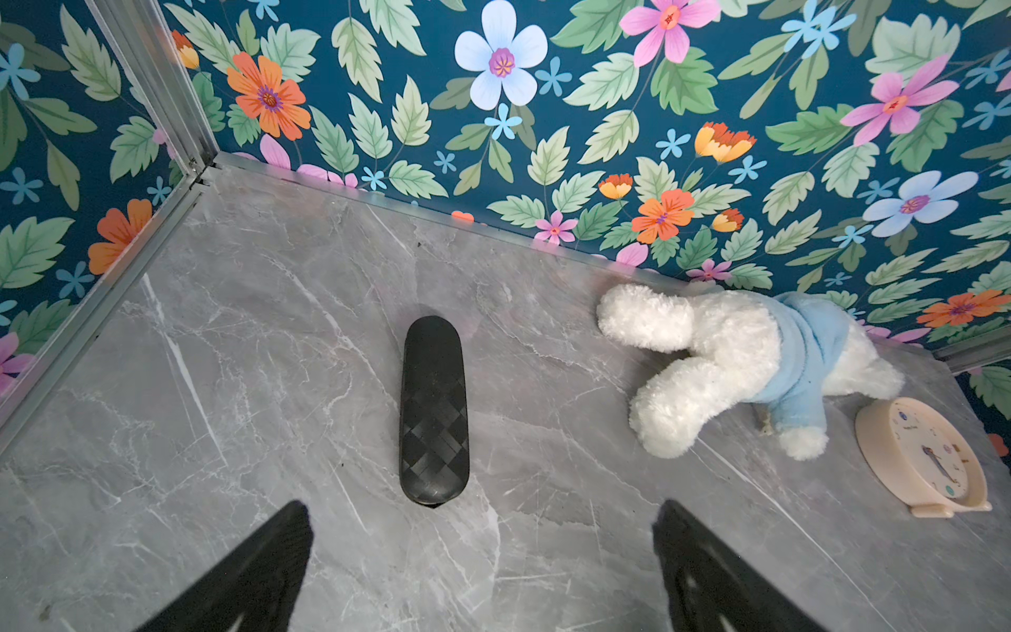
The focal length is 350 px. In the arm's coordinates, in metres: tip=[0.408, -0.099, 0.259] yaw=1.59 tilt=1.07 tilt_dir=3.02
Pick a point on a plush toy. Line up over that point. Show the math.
Plush toy: at (781, 352)
Spot straight below the gripper: (416, 552)
Offset right in the image ≈ 0.338 m
Offset up in the image ≈ 0.158 m
Image right, in the arm's axes = (cos(yaw), sin(yaw)) = (cos(1.59), sin(1.59)) = (-0.019, 1.000)
Image up, in the arm's axes = (-sin(yaw), cos(yaw)) = (-1.000, -0.019)
Move = offset right × image right + offset up × image up = 0.338 × (-0.019, 1.000) + 0.158 × (-1.000, -0.019) = (-0.164, 0.335) m
New position = tip + move = (0.408, -0.099) + (-0.164, 0.335) = (0.244, 0.236) m
Distance to move = √((-0.164)² + 0.335²) = 0.373 m
Lined up before moving (within 0.02 m)? 0.373 ≥ 0.02, so no
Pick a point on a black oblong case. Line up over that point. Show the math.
Black oblong case: at (433, 393)
Spot straight below the gripper: (416, 552)
Offset right in the image ≈ 0.000 m
Offset up in the image ≈ 0.114 m
Image right, in the arm's axes = (cos(yaw), sin(yaw)) = (cos(1.59), sin(1.59)) = (-0.019, 1.000)
Image up, in the arm's axes = (-sin(yaw), cos(yaw)) = (-1.000, -0.019)
Move = offset right × image right + offset up × image up = 0.000 × (-0.019, 1.000) + 0.114 × (-1.000, -0.019) = (-0.114, -0.002) m
New position = tip + move = (0.408, -0.099) + (-0.114, -0.002) = (0.294, -0.101) m
Distance to move = √((-0.114)² + (-0.002)²) = 0.114 m
Lined up before moving (within 0.02 m)? 0.114 ≥ 0.02, so no
